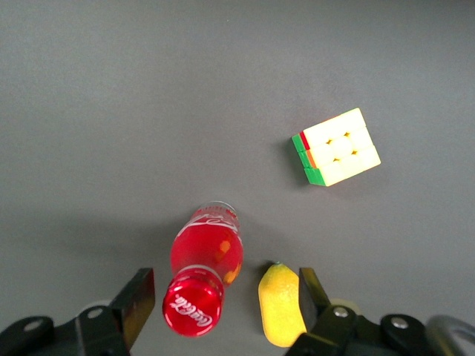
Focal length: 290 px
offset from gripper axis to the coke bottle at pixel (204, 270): left: 1 cm, up: 1 cm
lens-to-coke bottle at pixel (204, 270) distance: 14 cm
